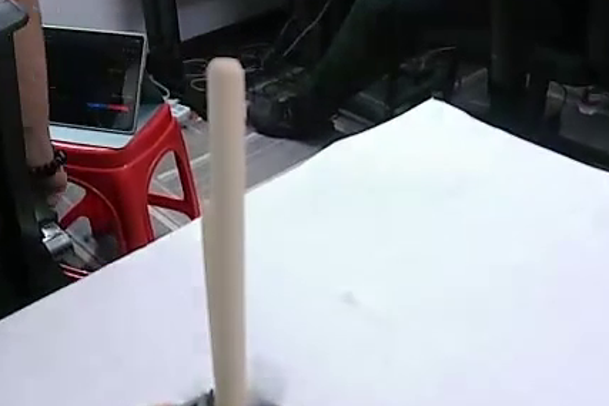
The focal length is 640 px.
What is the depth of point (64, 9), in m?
2.034
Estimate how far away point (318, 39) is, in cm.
235.8
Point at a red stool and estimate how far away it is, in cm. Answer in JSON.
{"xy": [126, 180], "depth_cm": 125.2}
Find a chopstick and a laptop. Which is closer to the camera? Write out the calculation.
Chopstick: at (226, 230), depth ≈ 12.4 cm
Laptop: at (97, 80), depth ≈ 126.8 cm
Comparison: 12.4 < 126.8
Closer to the camera: chopstick
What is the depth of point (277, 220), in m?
0.558
